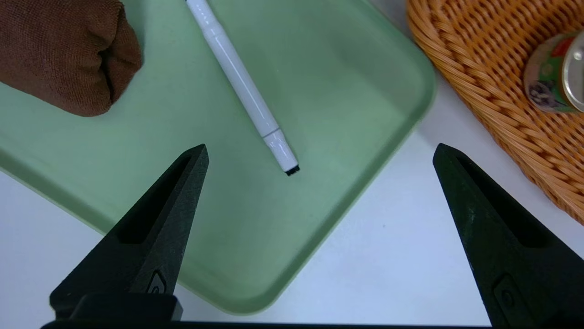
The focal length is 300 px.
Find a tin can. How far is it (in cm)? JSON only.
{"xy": [552, 76], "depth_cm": 21.4}
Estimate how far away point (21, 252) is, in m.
0.238
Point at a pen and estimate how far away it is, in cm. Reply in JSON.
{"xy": [242, 86], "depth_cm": 22.1}
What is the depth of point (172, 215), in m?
0.084
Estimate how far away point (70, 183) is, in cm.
23.4
